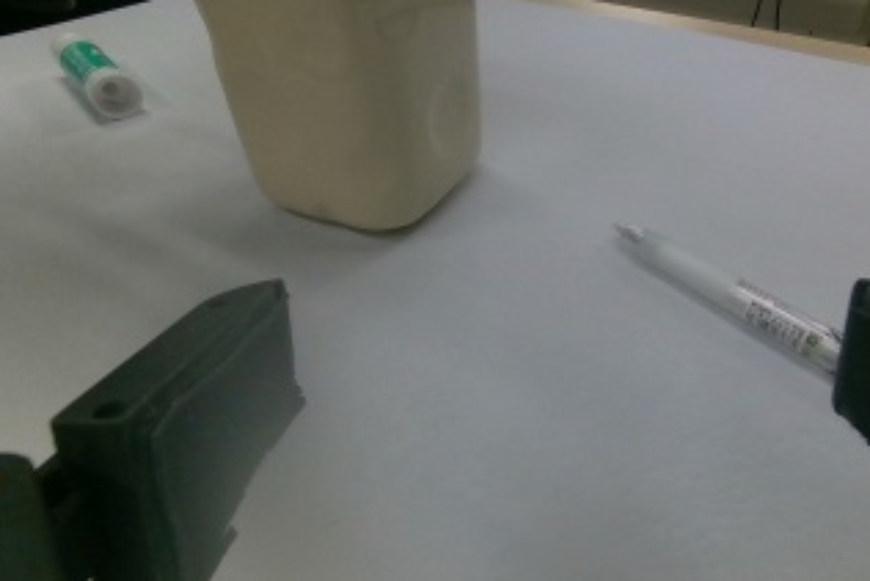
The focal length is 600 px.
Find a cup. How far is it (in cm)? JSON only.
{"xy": [337, 12], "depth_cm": 17.7}
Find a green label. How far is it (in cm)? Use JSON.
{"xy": [81, 56], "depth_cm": 33.5}
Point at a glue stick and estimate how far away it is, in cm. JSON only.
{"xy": [108, 89], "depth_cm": 32.6}
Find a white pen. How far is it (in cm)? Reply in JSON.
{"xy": [747, 301], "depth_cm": 19.3}
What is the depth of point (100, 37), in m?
0.449
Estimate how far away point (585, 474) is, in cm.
15.4
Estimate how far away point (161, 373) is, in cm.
6.7
